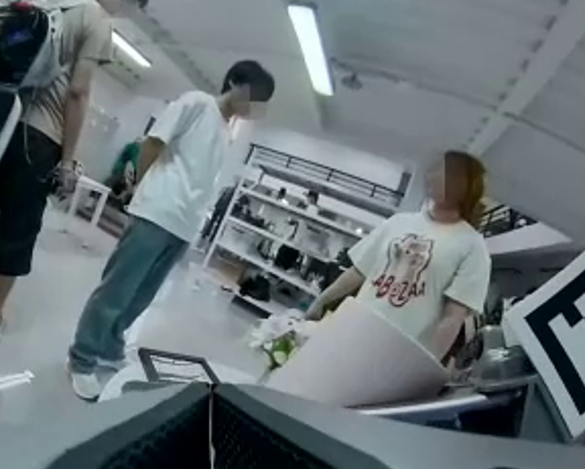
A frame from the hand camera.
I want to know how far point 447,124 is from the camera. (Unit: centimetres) Approximately 334.4 centimetres
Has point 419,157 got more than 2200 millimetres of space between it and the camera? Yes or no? Yes
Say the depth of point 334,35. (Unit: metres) Approximately 2.605 metres
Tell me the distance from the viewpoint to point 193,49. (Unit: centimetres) Approximately 352.5 centimetres
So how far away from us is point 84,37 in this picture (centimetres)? Approximately 89.6 centimetres
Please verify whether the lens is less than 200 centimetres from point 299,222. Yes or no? No
